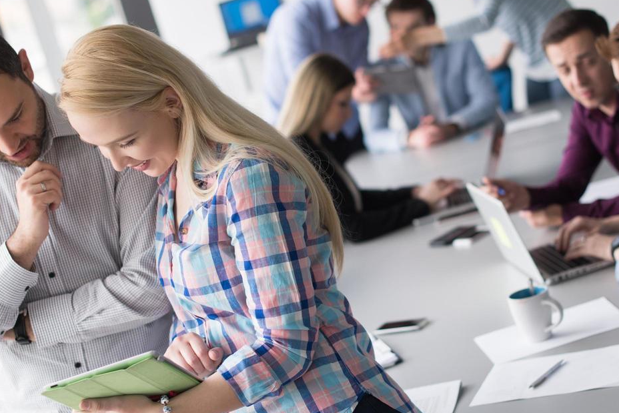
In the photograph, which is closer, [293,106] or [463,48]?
[293,106]

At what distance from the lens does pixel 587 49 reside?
119 inches

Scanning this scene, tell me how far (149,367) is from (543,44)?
2268 millimetres

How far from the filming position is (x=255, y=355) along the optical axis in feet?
4.50

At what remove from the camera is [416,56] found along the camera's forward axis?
459 cm

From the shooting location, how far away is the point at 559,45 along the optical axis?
305 cm

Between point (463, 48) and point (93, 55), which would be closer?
point (93, 55)

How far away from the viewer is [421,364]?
6.74ft

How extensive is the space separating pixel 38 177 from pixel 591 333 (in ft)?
3.93

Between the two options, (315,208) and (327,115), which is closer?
(315,208)

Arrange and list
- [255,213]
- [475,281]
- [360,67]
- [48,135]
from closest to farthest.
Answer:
[255,213] < [48,135] < [475,281] < [360,67]

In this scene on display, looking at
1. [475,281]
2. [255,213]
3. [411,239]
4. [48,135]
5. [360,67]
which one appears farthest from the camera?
[360,67]

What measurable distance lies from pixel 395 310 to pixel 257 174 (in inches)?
45.0

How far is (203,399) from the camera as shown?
1374mm

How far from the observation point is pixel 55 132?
1.73 m

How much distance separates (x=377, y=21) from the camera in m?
6.42

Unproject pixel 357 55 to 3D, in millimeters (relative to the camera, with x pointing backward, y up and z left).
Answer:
(-4765, 796, -255)

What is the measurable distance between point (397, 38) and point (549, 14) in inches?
29.1

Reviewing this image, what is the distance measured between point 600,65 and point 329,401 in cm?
197

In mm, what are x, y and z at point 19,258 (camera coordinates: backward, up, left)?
(-1628, -94, 522)

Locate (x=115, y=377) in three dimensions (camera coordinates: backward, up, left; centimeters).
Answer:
(-132, -25, 28)

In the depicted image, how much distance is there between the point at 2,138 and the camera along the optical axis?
1.64 metres

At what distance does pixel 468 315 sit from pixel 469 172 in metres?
1.33
